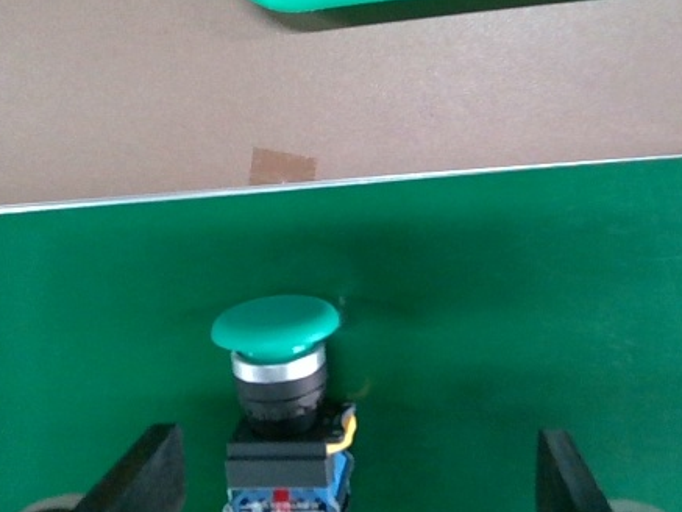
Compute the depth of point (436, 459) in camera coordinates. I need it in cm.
21.0

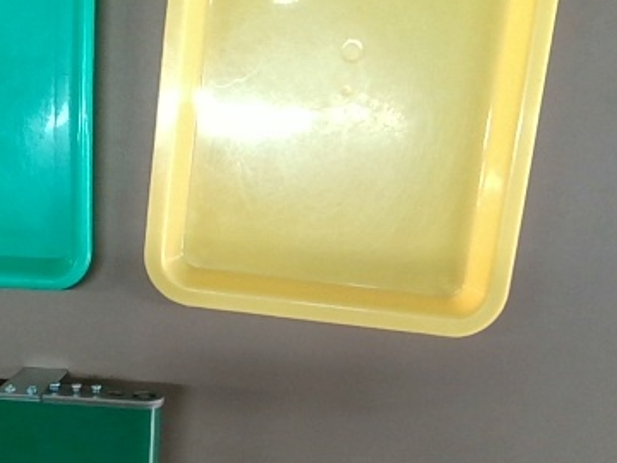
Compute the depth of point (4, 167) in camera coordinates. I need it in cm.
48.8

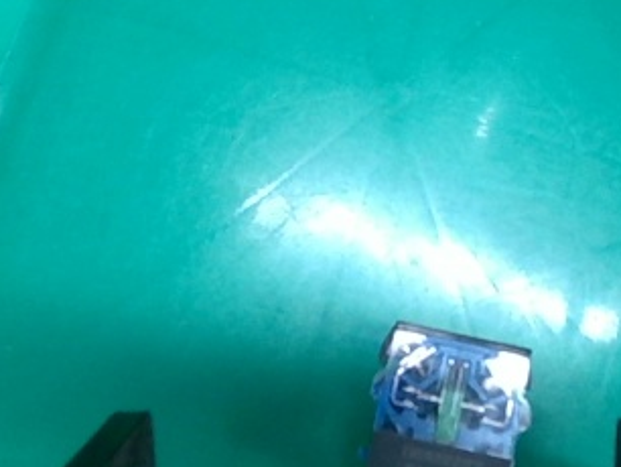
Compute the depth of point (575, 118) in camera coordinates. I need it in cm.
21.4

